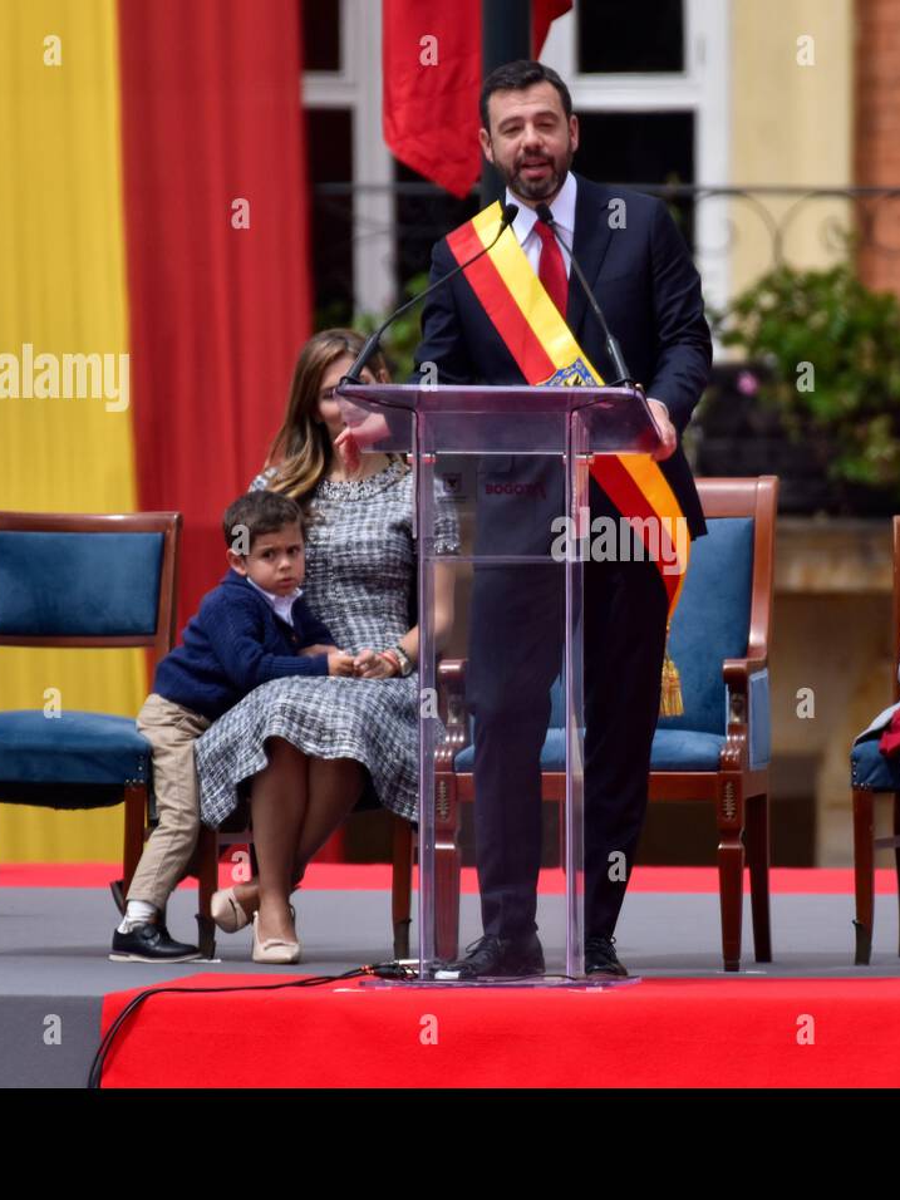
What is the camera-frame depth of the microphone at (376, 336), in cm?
809.4
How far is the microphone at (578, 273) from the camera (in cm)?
788.3
